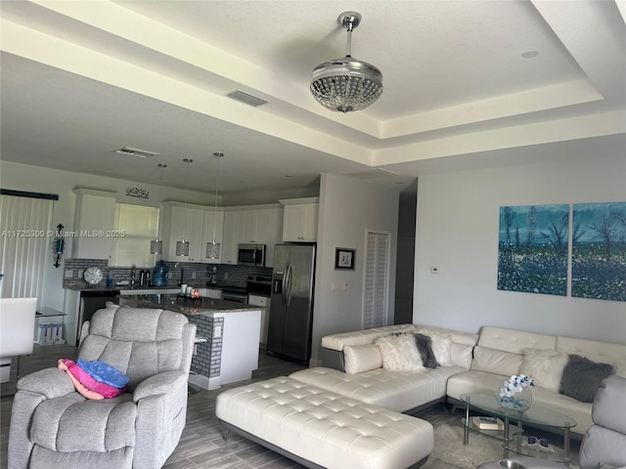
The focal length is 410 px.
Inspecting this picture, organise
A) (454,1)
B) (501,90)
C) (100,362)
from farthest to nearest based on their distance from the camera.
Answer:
1. (501,90)
2. (100,362)
3. (454,1)

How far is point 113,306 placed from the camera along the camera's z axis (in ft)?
12.0

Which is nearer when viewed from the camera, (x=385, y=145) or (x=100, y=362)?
(x=100, y=362)

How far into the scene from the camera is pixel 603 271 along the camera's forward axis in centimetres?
417

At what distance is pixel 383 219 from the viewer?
663cm

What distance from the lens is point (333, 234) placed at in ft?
19.0

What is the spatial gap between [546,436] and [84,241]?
6.79 m

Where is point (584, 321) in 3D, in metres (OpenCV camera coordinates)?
(2.86, 0.92, 4.29)

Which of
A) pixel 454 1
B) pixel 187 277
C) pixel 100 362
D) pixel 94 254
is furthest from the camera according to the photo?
pixel 187 277

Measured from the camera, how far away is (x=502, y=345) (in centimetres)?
453

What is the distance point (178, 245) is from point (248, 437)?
12.8 feet

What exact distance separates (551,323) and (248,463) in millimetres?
3531

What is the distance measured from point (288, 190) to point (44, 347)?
4.69 metres

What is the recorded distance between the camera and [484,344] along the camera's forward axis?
4652mm

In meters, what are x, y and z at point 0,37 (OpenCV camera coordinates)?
(-1.95, -1.23, 2.55)

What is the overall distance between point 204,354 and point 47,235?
387 cm

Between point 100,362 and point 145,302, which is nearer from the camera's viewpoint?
point 100,362

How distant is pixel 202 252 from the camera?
27.2 feet

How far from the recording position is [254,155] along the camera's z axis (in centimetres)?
499

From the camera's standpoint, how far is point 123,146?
4883 millimetres

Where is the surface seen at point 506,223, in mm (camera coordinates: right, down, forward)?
(2336, -136, 4934)

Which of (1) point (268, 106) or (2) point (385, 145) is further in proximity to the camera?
(2) point (385, 145)

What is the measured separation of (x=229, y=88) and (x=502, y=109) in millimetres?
2504
